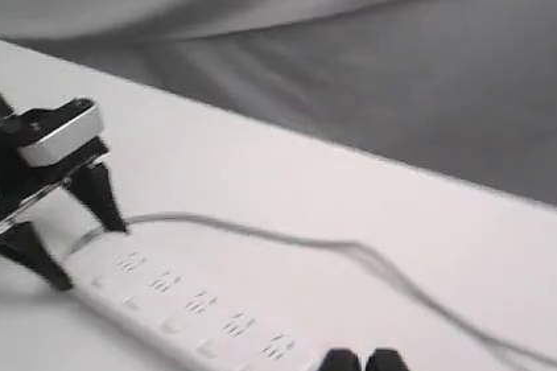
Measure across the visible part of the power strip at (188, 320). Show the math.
Real size ≈ 7.4 cm
Edge pixels: (167, 354), (212, 283)
Size in the image = √((212 − 167)² + (354 − 283)²) = 84 px
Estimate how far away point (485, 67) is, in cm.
125.7
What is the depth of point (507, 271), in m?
0.648
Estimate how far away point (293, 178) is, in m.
0.746
